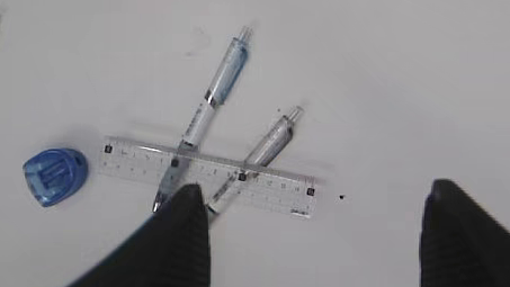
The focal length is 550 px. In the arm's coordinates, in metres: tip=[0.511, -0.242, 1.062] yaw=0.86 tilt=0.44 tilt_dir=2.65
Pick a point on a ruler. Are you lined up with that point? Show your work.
Ruler: pixel (282, 191)
Going straight down, the gripper lands at: (345, 119)
Error right in the image ~ -0.045 m
Error up in the image ~ -0.051 m
Image right, in the arm's axes = (cos(yaw), sin(yaw)) = (cos(0.86), sin(0.86)) = (0.652, 0.758)
Image up, in the arm's axes = (-sin(yaw), cos(yaw)) = (-0.758, 0.652)
Move = error right * image right + error up * image up = -0.045 * (0.652, 0.758) + (-0.051) * (-0.758, 0.652) = (0.009, -0.067) m
New position = tip + move = (0.511, -0.242) + (0.009, -0.067) = (0.520, -0.309) m
Distance to move = sqrt(0.009**2 + (-0.067)**2) = 0.068 m
Lined up (within 0.02 m)? 0.068 >= 0.02, so no
